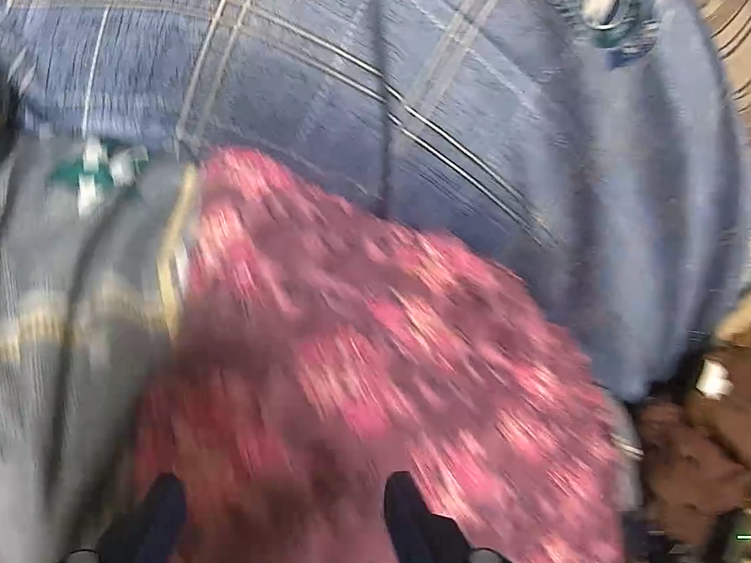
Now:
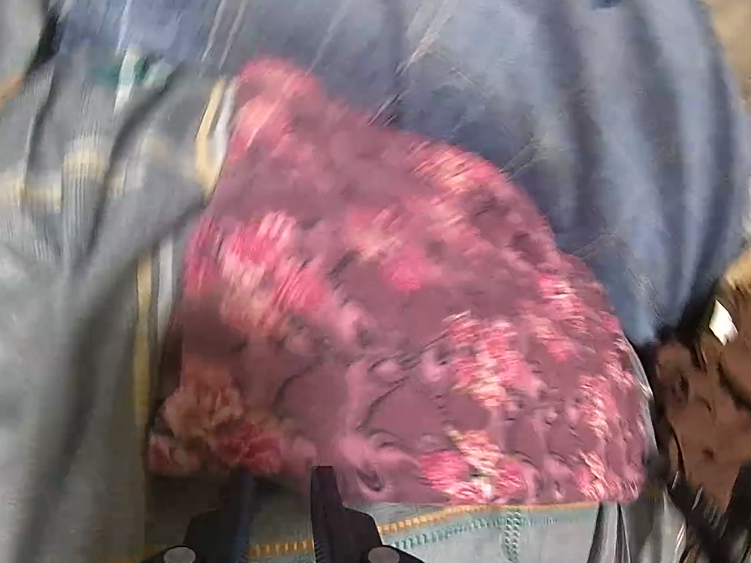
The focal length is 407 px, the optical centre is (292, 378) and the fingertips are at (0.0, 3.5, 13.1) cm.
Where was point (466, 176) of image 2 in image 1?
[447, 272]
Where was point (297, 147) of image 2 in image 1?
[263, 267]
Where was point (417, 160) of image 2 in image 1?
[395, 260]
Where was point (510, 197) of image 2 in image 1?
[499, 291]
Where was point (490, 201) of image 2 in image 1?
[471, 296]
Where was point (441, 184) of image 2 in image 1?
[419, 286]
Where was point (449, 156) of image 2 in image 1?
[429, 252]
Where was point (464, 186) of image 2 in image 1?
[443, 284]
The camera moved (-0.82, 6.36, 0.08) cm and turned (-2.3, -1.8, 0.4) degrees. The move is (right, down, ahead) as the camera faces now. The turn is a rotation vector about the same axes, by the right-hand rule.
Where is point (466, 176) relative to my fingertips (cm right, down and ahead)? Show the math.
In image 1: (447, 272)
Lens distortion: too large to triangulate
Depth ≈ 23.4 cm
Right of the camera ≈ 12.0 cm
Down from the camera ≈ -13.8 cm
Offset = (right, down, depth) - fingertips = (12.0, -13.8, 23.4) - (0.0, 3.5, 13.1) = (12.0, -17.3, 10.3) cm
If I closed now, would that point be between the fingertips? no
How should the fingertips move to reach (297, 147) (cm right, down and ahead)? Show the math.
In image 1: (263, 267)
Lens distortion: too large to triangulate
Depth ≈ 19.6 cm
Right of the camera ≈ 0.3 cm
Down from the camera ≈ -12.6 cm
Offset = (right, down, depth) - fingertips = (0.3, -12.6, 19.6) - (0.0, 3.5, 13.1) = (0.3, -16.1, 6.5) cm
If I closed now, would that point be between the fingertips? no
